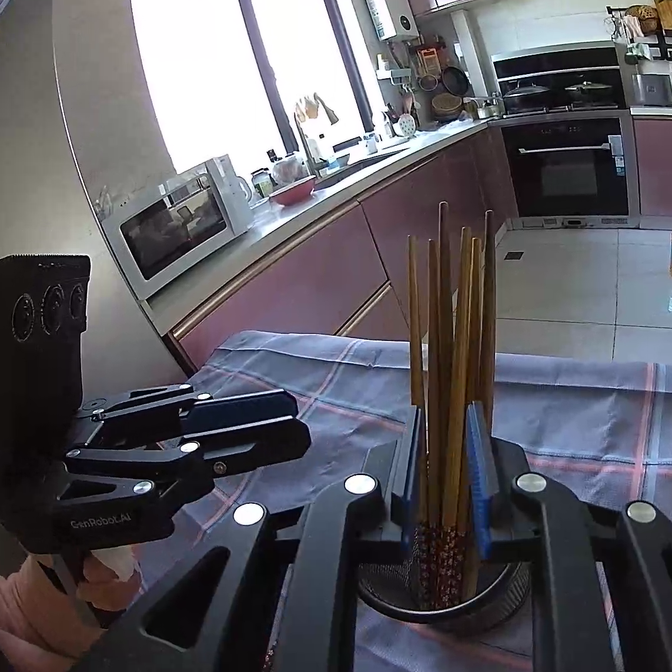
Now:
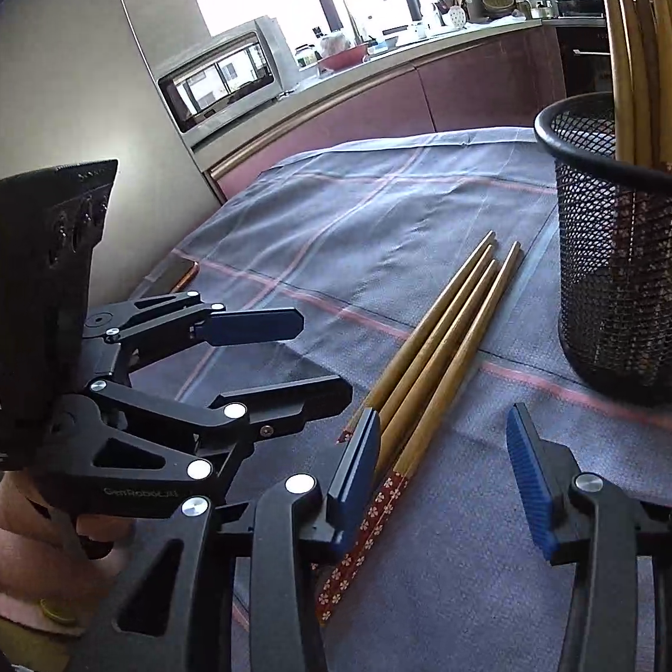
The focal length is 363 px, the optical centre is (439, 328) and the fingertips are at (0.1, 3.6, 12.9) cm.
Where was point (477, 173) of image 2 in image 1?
[374, 410]
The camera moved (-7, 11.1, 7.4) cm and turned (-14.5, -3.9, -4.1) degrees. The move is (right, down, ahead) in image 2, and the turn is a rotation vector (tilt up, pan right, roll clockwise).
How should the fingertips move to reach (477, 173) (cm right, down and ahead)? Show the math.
Match in image 1: (374, 410)
Lens distortion: too large to triangulate
Depth ≈ 26.9 cm
Right of the camera ≈ 3.0 cm
Down from the camera ≈ -12.4 cm
From the fingertips = (right, down, depth) - fingertips = (3.0, -12.4, 26.9) - (0.1, 3.6, 12.9) = (2.9, -16.0, 14.0) cm
Between the fingers? no
